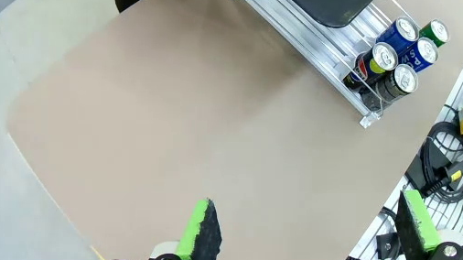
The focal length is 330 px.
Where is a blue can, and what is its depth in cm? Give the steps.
Pixel: (402, 36)
Edge pixels: (390, 27), (408, 47)
Size in pixels = sqrt((408 - 390)**2 + (47 - 27)**2) = 27 px
Real size ~ 4.7 cm
Distance from the camera = focal length * real size / size in pixels = 330 * 4.7 / 27 = 57.4 cm
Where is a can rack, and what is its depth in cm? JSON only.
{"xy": [332, 50], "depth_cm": 65.5}
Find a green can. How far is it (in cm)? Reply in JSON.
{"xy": [436, 31], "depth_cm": 58.0}
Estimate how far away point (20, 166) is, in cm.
108.5
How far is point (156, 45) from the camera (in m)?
0.547
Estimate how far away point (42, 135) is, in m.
0.439
